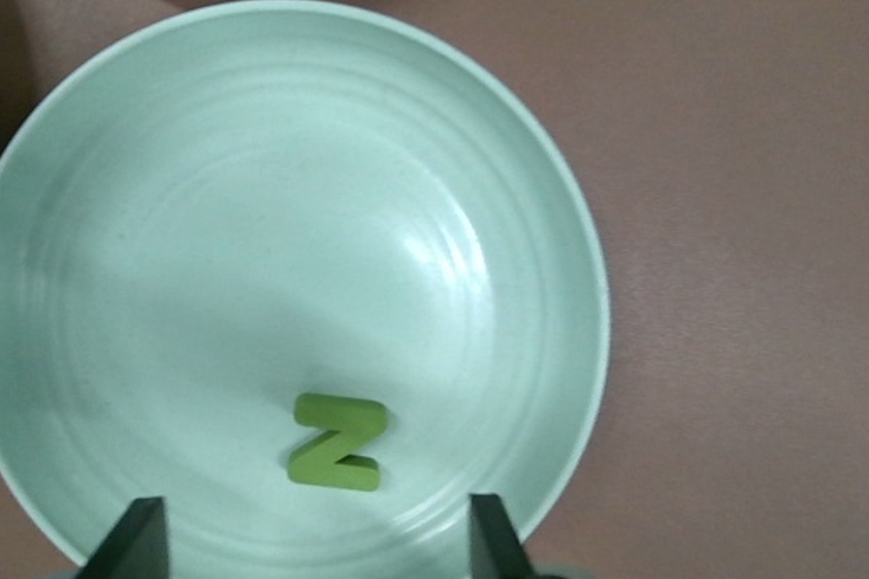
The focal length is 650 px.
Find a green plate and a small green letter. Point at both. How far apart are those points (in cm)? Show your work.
Green plate: pixel (277, 201), depth ≈ 21.6 cm
Small green letter: pixel (325, 462), depth ≈ 21.9 cm
Difference across the image ≈ 8.9 cm
Depth difference = 21.9 − 21.6 = 0.3 cm
Distance = √(difference across the image² + depth difference²) = √(8.9² + 0.3²) = 8.9 cm
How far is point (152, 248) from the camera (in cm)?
21.8
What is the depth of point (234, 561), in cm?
21.9
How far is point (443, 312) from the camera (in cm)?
21.9
